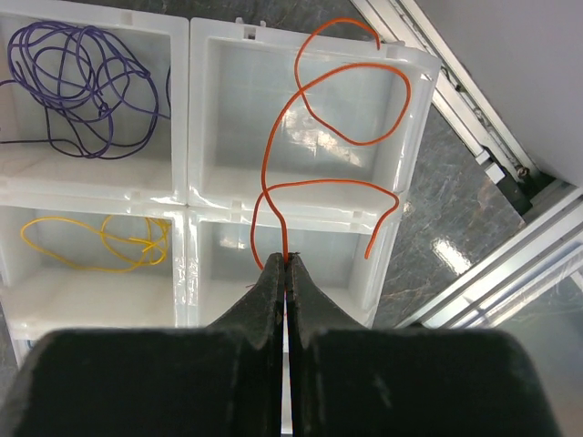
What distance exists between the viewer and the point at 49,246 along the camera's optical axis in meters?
0.340

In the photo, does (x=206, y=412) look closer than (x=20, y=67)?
Yes

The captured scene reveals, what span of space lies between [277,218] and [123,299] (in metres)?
0.170

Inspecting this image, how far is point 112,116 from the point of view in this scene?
298mm

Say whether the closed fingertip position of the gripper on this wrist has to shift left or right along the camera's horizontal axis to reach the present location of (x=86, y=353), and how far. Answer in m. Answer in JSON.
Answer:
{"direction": "left", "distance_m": 0.017}

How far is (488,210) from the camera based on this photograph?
359 mm

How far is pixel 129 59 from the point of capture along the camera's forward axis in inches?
10.85

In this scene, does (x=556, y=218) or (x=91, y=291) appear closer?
(x=91, y=291)

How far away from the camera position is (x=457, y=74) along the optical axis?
1.150 feet

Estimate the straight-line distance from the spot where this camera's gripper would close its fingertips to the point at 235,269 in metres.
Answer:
0.225

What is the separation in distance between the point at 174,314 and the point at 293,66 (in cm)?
22.6

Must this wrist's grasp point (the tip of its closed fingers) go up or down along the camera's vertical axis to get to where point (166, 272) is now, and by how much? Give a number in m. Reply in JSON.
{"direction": "down", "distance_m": 0.036}

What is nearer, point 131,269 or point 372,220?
point 372,220

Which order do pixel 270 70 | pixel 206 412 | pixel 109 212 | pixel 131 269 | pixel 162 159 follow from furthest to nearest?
pixel 131 269 > pixel 162 159 > pixel 270 70 > pixel 109 212 > pixel 206 412

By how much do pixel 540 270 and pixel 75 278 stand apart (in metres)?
0.488

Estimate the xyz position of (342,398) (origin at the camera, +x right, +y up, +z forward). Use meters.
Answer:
(0.005, -0.015, 0.030)

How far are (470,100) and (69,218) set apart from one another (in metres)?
0.412

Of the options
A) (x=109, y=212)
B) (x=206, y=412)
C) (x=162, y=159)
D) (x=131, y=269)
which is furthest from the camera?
(x=131, y=269)

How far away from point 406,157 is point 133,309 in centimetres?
26.6

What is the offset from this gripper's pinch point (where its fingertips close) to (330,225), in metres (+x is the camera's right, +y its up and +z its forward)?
(0.032, 0.014, 0.117)

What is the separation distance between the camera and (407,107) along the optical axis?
0.277m

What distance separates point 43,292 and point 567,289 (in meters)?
0.545

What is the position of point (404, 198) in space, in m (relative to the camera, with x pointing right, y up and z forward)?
(0.097, 0.017, 0.304)

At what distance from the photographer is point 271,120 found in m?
0.307

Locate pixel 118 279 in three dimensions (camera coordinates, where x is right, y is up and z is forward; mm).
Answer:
(-167, -60, 346)

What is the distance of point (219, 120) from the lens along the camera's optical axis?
0.305 meters

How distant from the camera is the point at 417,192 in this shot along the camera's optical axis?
0.346 m
